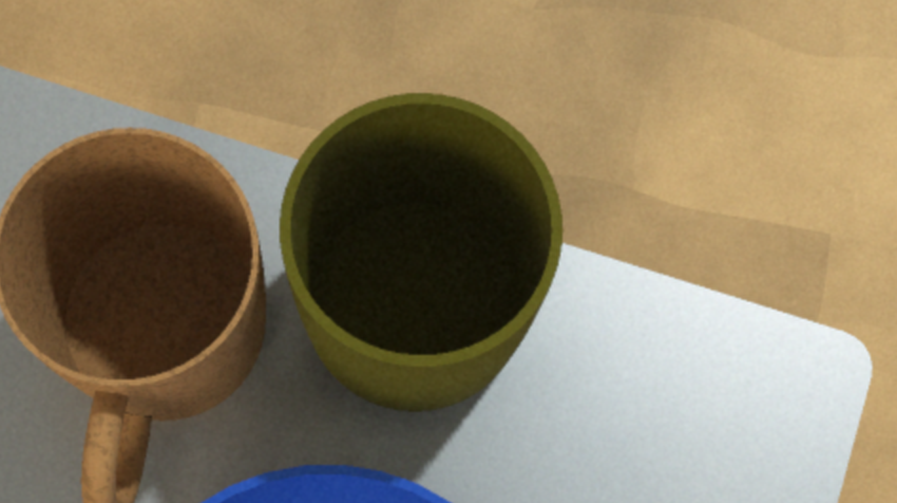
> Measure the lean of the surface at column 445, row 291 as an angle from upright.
90 deg.
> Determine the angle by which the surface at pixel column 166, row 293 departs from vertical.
90 deg.
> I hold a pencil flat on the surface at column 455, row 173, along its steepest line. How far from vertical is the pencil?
2 deg.
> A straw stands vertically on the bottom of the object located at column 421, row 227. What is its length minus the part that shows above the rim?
9.6cm.
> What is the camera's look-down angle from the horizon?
75 deg.
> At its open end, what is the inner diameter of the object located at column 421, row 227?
7.5cm.
